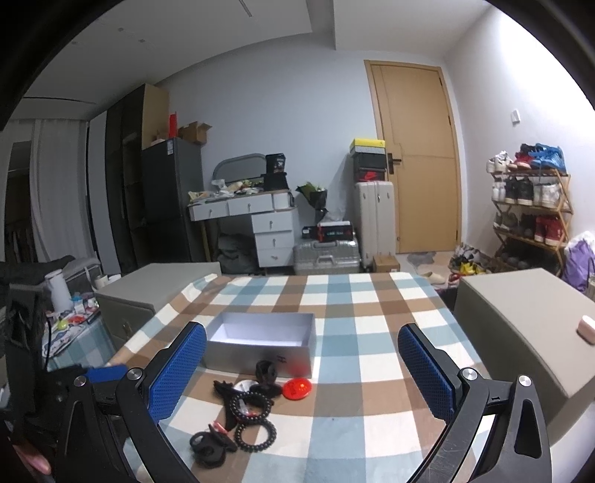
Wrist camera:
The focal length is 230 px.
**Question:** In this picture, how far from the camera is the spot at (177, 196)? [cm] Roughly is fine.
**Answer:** It's roughly 185 centimeters from the lens.

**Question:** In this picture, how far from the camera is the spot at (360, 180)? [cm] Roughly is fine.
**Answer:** It's roughly 175 centimeters from the lens.

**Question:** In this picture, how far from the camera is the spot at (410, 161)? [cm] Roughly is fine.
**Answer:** It's roughly 198 centimeters from the lens.

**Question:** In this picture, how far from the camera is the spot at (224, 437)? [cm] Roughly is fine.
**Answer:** It's roughly 20 centimeters from the lens.

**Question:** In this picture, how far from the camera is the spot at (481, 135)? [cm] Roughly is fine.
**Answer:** It's roughly 142 centimeters from the lens.

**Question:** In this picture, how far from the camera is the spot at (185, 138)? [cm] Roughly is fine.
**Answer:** It's roughly 199 centimeters from the lens.

